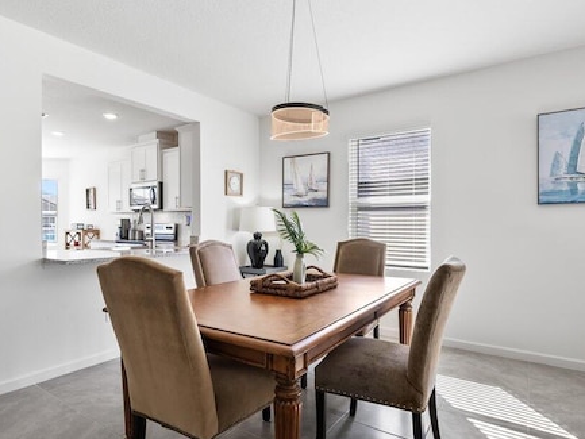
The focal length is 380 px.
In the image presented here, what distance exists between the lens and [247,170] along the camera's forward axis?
182 inches

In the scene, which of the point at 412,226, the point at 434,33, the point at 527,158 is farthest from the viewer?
the point at 412,226

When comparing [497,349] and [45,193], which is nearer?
[497,349]

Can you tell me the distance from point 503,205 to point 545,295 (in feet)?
2.58

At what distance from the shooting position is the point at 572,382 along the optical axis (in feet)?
9.23

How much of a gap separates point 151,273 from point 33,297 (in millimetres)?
1947

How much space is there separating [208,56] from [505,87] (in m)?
2.52

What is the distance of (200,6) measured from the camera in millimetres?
2328

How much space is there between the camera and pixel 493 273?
3.41 m

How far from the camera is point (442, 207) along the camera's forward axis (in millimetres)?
3655

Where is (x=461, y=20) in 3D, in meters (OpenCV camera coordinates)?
(1.11, -1.32, 2.62)

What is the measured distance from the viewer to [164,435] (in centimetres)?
195

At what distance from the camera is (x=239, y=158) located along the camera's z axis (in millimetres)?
4503

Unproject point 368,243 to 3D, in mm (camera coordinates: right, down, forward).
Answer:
(606, 201, 3140)

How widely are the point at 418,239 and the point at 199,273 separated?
2.31 m

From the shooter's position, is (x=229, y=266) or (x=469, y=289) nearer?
(x=229, y=266)

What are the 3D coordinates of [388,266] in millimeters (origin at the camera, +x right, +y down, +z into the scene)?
(968, 488, 3951)

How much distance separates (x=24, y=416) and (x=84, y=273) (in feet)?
3.58

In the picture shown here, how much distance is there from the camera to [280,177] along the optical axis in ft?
15.2

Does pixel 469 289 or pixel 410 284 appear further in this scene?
pixel 469 289

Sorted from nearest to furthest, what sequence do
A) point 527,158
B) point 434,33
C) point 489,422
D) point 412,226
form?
point 489,422, point 434,33, point 527,158, point 412,226

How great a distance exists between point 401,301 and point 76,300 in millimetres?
2410

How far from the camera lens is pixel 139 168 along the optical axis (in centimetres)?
506
